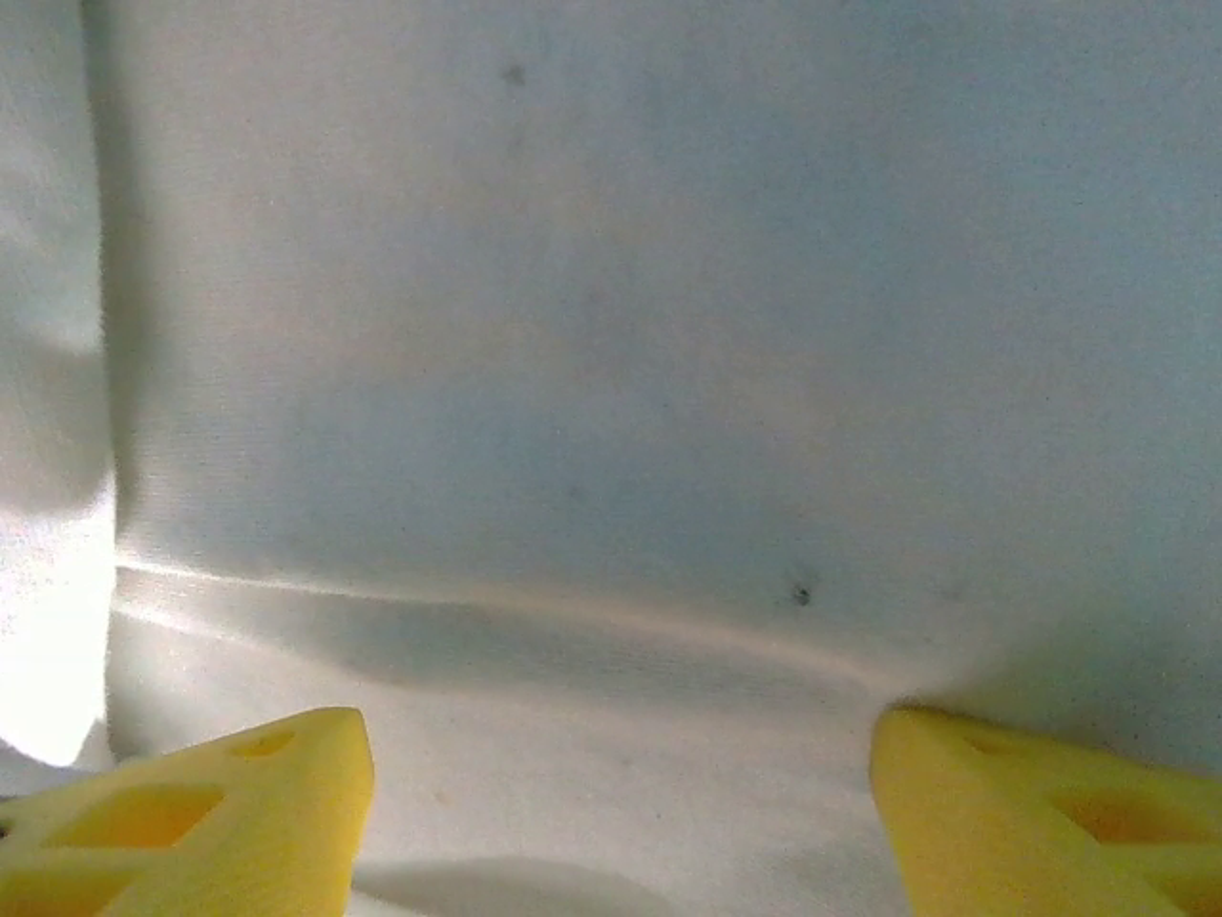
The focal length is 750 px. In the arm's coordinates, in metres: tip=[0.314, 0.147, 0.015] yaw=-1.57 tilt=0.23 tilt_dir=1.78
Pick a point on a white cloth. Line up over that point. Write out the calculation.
White cloth: at (634, 392)
Spot straight below the gripper: (635, 706)
Error right in the picture ≈ 0.000 m
Error up in the picture ≈ 0.045 m
Picture right, in the arm's axes = (cos(yaw), sin(yaw)) = (cos(-1.57), sin(-1.57)) = (0.001, -1.000)
Picture up, in the arm's axes = (-sin(yaw), cos(yaw)) = (1.000, 0.001)
Move = error right × picture right + error up × picture up = 0.000 × (0.001, -1.000) + 0.045 × (1.000, 0.001) = (0.045, 0.000) m
Target = tip + move = (0.314, 0.147) + (0.045, 0.000) = (0.359, 0.147) m
Distance to move = √(0.045² + 0.000²) = 0.045 m
Lined up to begin with (within 0.02 m)? 0.045 ≥ 0.02, so no
